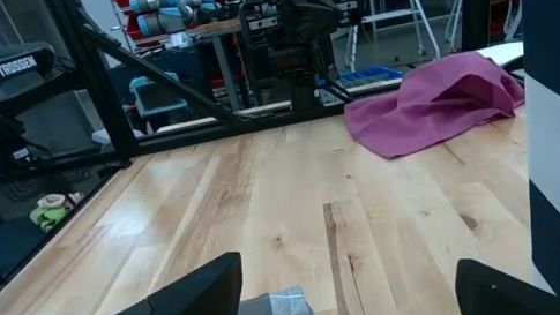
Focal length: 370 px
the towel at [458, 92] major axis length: 23.2 cm
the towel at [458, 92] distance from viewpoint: 48.4 cm
